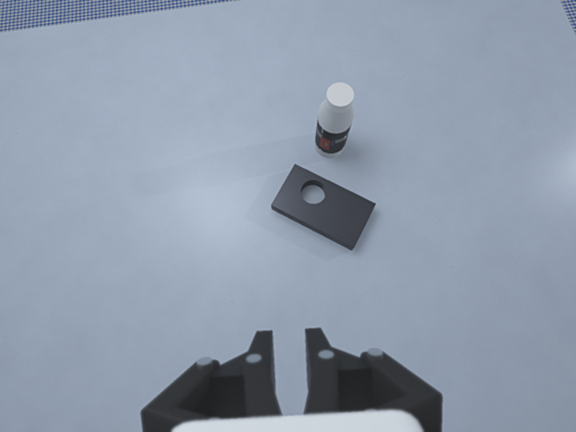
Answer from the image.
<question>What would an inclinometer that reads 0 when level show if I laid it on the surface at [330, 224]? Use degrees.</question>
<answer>0°.</answer>
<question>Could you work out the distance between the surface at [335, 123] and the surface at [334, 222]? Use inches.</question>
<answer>4.8 in.</answer>
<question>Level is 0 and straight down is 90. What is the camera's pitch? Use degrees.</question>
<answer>75°.</answer>
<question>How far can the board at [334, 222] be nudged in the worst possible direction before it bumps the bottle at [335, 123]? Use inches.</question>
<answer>1.4 in.</answer>
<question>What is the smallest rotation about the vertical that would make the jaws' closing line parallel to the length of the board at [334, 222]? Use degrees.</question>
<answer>31°.</answer>
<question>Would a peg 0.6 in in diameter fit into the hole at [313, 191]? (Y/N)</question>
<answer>Y.</answer>
